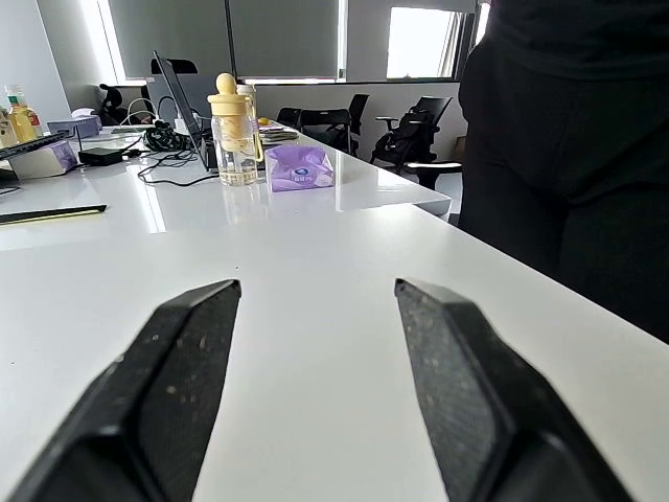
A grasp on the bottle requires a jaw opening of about 0.08 m.
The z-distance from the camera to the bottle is 0.58 m.
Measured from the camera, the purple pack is 0.58 m away.
